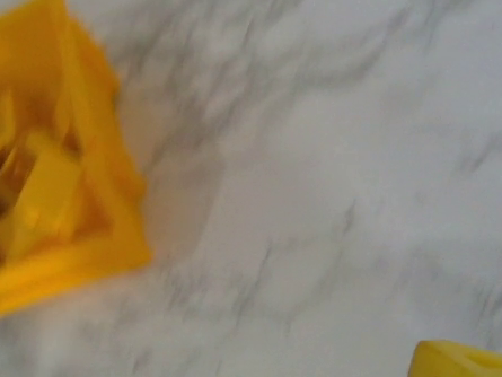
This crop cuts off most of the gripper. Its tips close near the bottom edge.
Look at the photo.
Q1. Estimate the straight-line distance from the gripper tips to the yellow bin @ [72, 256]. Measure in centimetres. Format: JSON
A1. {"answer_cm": 18.2}

